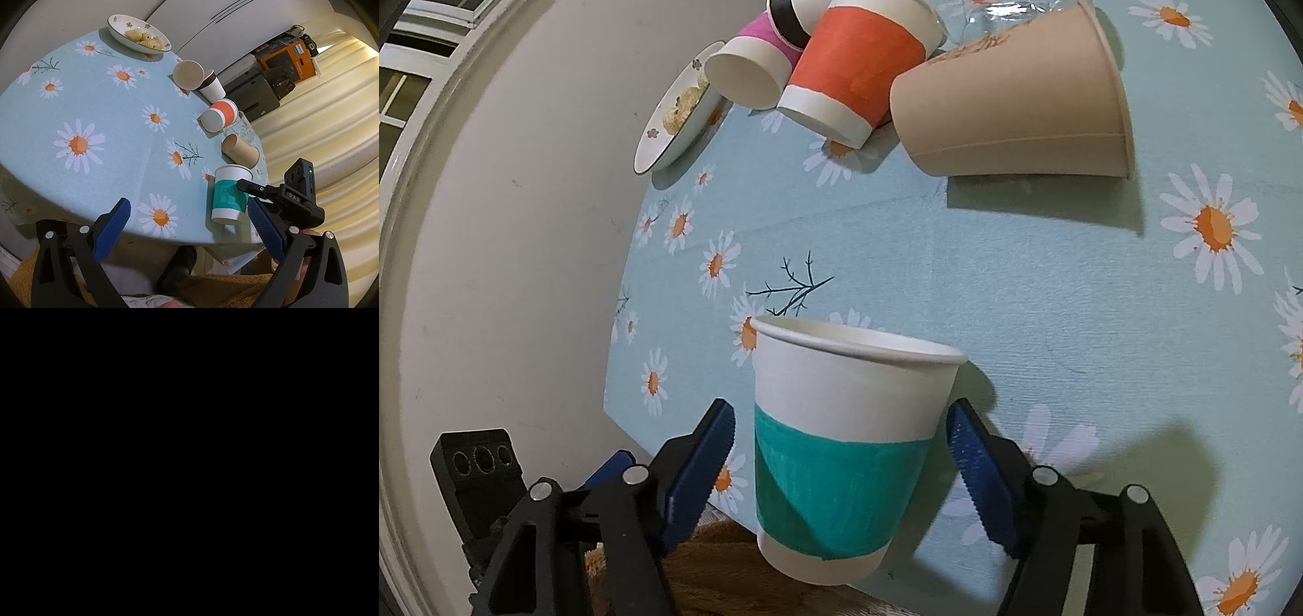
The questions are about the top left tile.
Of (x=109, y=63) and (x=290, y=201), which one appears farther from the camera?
(x=109, y=63)

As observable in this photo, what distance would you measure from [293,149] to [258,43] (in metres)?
1.130

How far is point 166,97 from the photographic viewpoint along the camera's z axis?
0.902 ft

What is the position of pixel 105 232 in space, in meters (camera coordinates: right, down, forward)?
(-0.050, 0.043, 0.067)

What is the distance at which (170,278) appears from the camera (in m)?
0.448

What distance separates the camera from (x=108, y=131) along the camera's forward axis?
0.539 feet

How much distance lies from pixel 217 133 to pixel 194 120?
85mm

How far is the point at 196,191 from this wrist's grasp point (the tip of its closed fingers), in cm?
11.0

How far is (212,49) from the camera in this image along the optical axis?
1194 mm

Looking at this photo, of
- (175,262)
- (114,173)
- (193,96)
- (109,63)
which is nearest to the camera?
(114,173)

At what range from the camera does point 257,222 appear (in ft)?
0.302

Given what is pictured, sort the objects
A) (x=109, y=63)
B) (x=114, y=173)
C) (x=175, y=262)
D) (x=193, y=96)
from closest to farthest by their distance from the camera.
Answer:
1. (x=114, y=173)
2. (x=109, y=63)
3. (x=193, y=96)
4. (x=175, y=262)

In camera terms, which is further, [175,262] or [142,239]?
[175,262]

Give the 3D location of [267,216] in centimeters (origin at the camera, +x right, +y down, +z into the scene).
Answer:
(5.0, 3.8, 8.0)

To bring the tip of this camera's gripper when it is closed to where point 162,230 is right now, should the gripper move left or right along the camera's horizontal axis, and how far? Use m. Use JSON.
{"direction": "left", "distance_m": 0.034}

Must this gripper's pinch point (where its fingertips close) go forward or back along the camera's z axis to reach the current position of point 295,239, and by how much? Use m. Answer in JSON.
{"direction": "back", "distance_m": 0.077}

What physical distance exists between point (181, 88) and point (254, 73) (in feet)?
3.658

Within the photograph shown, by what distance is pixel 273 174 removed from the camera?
1.002m

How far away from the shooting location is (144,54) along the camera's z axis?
283mm

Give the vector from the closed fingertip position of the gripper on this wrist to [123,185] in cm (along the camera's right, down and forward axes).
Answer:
(-7.8, -0.4, 2.5)

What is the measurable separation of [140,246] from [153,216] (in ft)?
1.517

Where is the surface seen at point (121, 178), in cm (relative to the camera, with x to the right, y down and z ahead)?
(-8.1, 2.4, 15.7)

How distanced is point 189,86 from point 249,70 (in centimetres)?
117.7

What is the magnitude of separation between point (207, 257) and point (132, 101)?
0.854m

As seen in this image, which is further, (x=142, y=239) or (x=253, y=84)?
(x=253, y=84)

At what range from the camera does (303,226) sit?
16.6 centimetres

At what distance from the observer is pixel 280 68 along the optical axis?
0.915 metres
